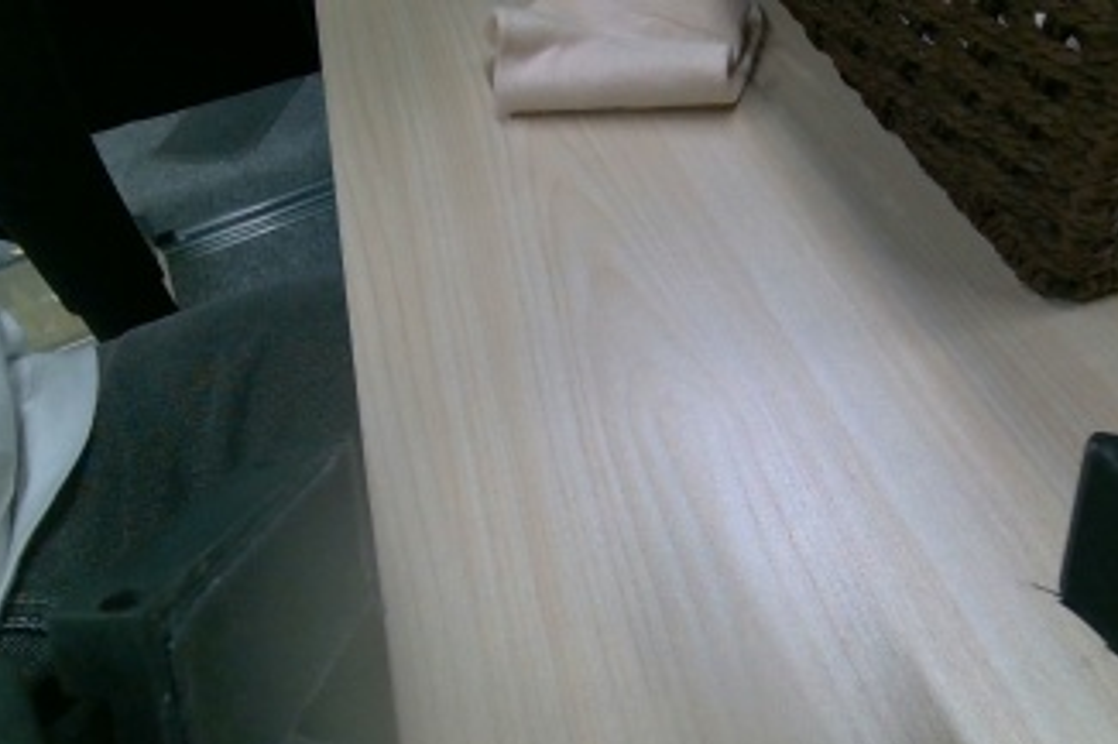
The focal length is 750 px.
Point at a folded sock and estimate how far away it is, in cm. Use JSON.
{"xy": [612, 60], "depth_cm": 24.6}
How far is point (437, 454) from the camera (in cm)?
17.7
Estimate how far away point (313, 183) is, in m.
1.303
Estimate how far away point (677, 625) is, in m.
0.146
